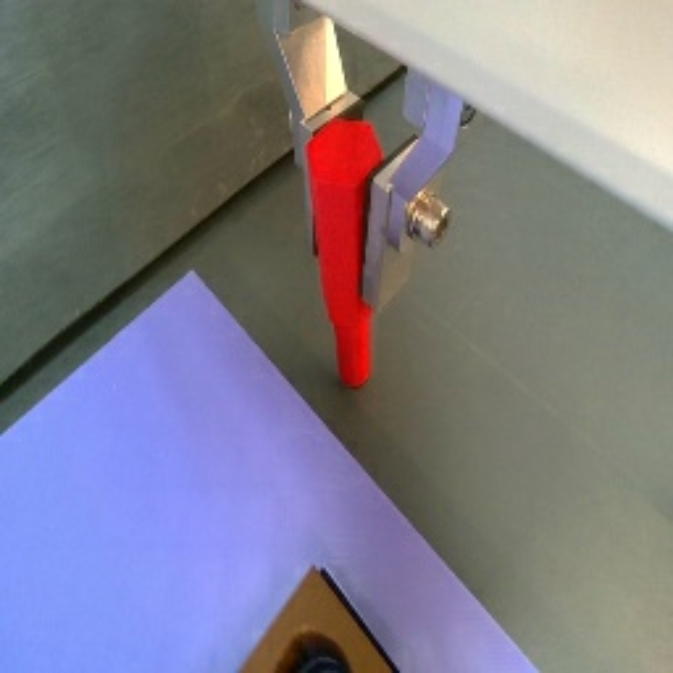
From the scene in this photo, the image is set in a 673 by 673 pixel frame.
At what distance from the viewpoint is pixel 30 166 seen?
8.10 inches

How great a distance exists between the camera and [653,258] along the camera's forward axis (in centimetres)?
22.6

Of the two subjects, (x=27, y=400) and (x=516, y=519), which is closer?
(x=516, y=519)

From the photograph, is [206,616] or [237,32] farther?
[237,32]

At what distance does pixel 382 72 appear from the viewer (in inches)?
12.52

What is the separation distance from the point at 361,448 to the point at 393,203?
0.097 m

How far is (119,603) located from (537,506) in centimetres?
15.3

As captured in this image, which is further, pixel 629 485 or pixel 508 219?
pixel 508 219

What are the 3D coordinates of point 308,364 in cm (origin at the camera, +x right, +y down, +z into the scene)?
(-1.0, 0.9, 20.6)

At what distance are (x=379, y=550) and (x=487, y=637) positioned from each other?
30mm

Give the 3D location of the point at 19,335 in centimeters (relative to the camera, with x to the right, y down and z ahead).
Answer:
(-15.5, -0.2, 20.5)

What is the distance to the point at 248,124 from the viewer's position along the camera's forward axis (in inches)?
10.38

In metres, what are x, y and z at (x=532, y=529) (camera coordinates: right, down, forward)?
(0.081, 0.057, 0.163)

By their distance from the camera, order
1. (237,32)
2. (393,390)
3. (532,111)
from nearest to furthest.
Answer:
(532,111) → (393,390) → (237,32)

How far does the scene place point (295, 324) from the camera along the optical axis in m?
0.218

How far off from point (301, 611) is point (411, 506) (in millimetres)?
85

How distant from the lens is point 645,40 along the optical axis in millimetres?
54

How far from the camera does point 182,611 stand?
0.351 feet

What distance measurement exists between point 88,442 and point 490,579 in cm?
14.8

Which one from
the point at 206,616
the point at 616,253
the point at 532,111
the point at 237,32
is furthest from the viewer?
the point at 237,32

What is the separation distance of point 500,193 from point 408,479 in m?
0.159

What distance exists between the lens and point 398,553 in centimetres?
11.1

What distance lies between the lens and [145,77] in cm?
23.2
